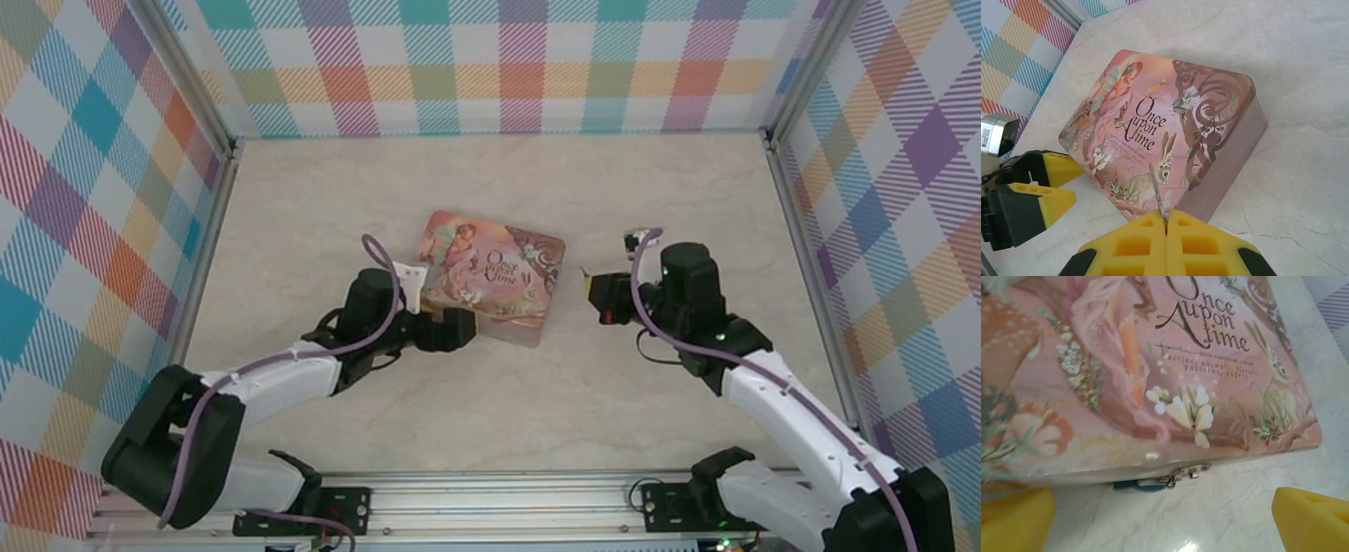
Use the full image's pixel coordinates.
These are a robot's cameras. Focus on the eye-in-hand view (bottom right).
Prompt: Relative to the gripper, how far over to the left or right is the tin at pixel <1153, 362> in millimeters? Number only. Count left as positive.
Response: +4

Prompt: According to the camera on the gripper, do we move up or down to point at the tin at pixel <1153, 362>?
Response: up

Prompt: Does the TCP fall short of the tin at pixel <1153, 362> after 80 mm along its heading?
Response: no

